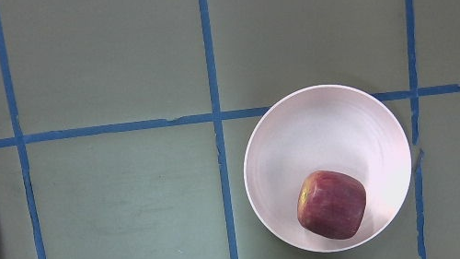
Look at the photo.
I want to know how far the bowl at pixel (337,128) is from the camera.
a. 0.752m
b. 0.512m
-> b
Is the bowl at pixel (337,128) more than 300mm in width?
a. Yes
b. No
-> b
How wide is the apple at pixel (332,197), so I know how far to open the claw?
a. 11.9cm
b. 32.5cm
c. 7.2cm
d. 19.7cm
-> c
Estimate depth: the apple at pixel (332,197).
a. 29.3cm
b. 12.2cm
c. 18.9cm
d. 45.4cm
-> d
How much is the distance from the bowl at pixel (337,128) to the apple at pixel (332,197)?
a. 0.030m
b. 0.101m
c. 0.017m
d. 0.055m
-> b
